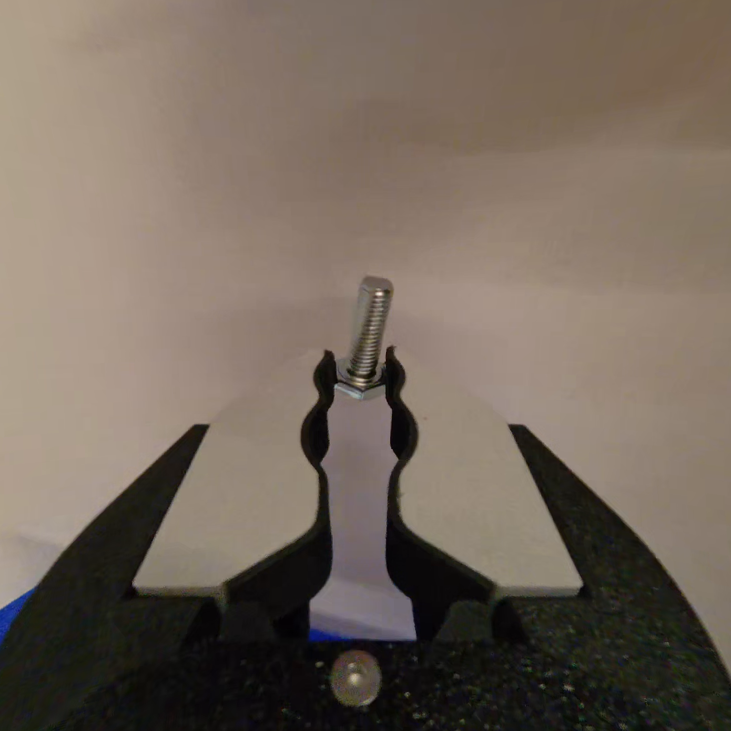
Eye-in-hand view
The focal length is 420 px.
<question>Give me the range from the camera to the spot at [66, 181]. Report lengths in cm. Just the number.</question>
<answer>20.4</answer>
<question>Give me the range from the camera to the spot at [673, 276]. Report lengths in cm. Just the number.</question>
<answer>15.5</answer>
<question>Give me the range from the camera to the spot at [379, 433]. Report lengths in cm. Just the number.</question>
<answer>19.8</answer>
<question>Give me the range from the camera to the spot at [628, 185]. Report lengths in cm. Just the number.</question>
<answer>15.2</answer>
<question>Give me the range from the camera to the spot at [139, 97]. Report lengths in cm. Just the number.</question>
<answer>18.6</answer>
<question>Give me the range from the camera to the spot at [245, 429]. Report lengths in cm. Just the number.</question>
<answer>9.3</answer>
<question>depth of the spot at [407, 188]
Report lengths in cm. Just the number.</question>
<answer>16.9</answer>
